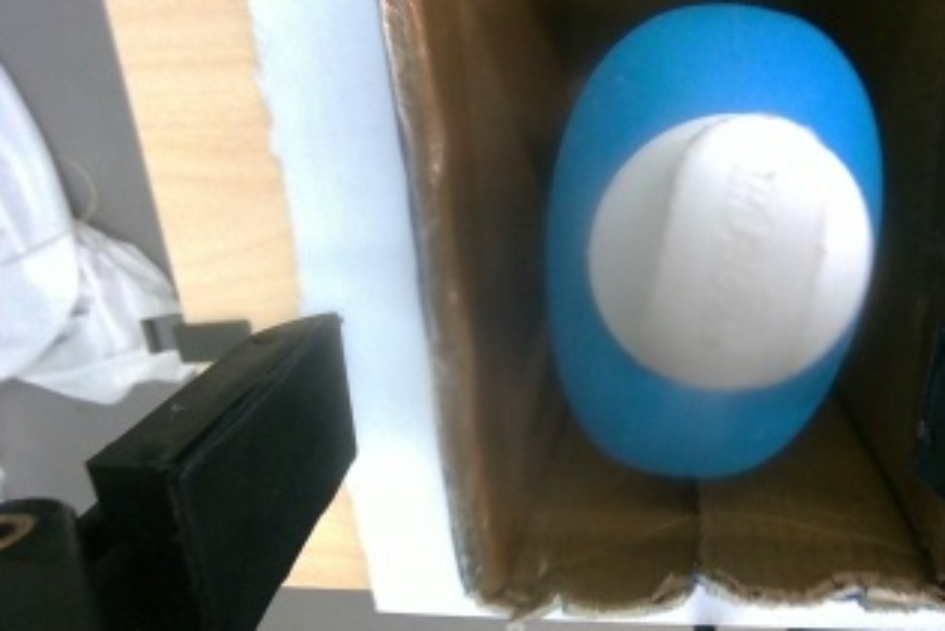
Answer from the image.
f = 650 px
the white cap distance to camera: 7 cm.
width of the white cap: 3 cm.
